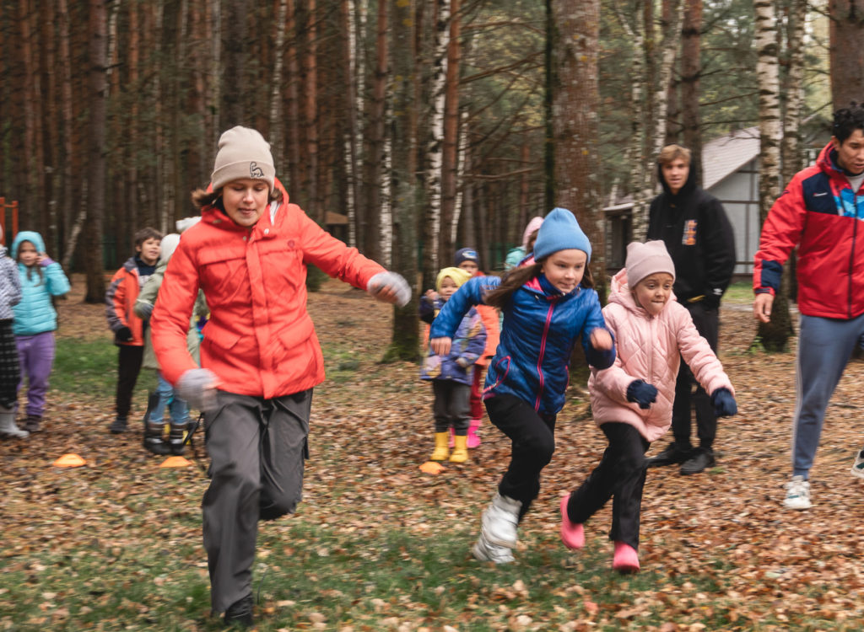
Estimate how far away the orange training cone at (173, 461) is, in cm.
817.2
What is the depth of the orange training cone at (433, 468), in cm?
786.7
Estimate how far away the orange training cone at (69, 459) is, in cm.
821.1
